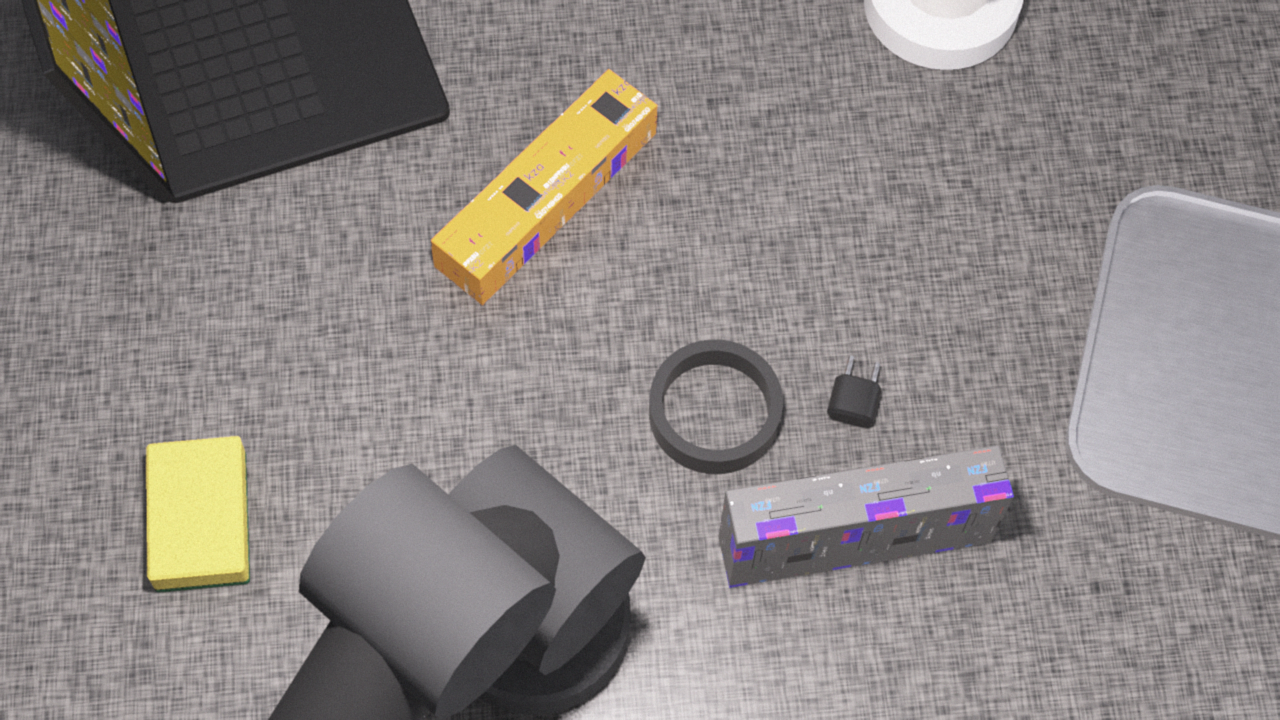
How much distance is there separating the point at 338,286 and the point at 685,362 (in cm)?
26.0

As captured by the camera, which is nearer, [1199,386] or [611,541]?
[611,541]

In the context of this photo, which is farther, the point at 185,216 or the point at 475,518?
the point at 185,216

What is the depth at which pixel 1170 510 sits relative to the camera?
4.813 feet

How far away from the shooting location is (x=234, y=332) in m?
1.513

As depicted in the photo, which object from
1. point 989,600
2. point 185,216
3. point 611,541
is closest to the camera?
point 611,541

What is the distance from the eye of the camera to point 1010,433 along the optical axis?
4.894 ft

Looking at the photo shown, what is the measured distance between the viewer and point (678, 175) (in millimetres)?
1576

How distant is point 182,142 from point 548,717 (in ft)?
1.689

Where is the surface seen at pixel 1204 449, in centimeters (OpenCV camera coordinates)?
(39.9, 6.3, 148.6)

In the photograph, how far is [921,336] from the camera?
1523 millimetres

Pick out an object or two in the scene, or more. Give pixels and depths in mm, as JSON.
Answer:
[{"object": "sponge", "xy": [197, 514], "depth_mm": 1422}, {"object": "plug", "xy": [854, 397], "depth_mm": 1481}]

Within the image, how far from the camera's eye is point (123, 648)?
141.2cm

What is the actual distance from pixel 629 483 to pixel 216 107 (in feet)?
1.408

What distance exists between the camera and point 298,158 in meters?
1.563

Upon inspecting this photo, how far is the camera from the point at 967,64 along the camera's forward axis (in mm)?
1613

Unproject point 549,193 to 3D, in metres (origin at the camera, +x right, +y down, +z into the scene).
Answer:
(-0.065, -0.120, 1.518)

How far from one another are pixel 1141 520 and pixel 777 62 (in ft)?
1.464
